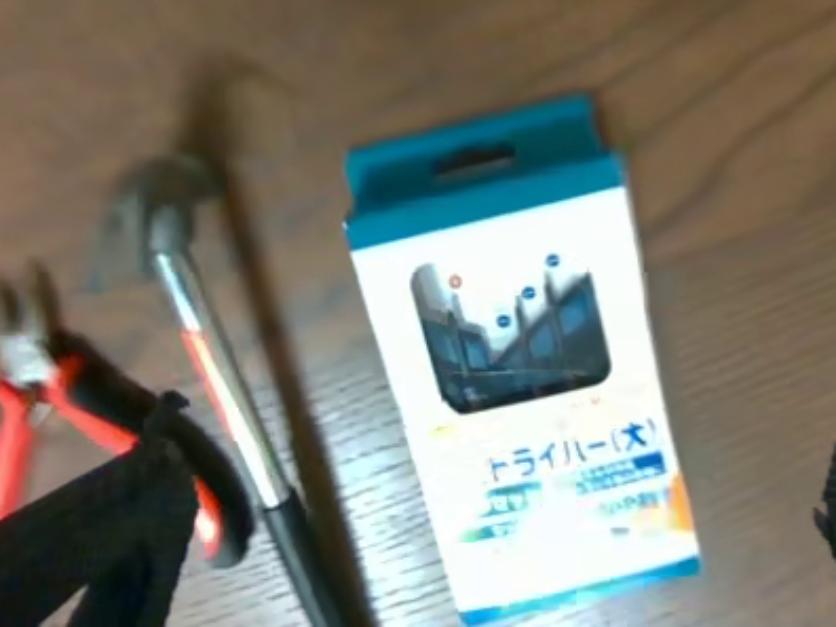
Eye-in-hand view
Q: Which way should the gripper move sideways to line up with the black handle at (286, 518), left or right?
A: left
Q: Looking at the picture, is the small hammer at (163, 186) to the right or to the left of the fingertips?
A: left
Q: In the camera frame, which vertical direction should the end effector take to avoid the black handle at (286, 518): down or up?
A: up
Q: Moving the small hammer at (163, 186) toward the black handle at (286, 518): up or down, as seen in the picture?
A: down
